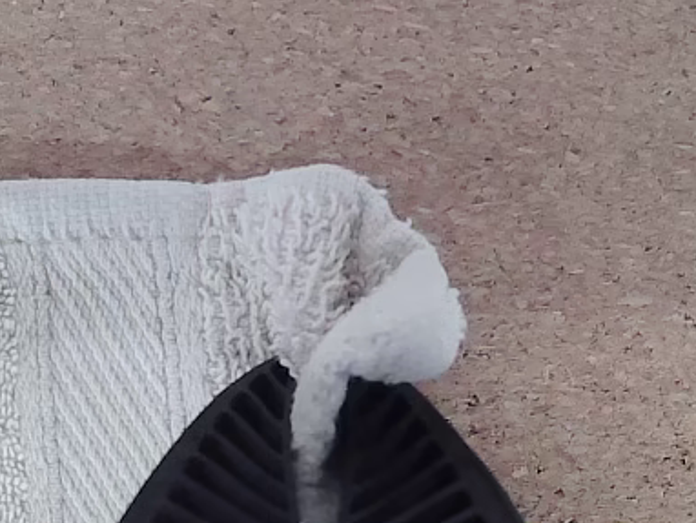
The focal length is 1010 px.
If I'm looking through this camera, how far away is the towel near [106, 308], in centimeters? 12.7 cm
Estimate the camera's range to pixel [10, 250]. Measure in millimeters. 127 mm
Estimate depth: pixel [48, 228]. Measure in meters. 0.127 m
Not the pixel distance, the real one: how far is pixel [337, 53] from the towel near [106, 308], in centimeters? 4.5 cm
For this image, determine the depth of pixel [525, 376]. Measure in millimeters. 126 mm
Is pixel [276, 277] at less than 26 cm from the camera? yes
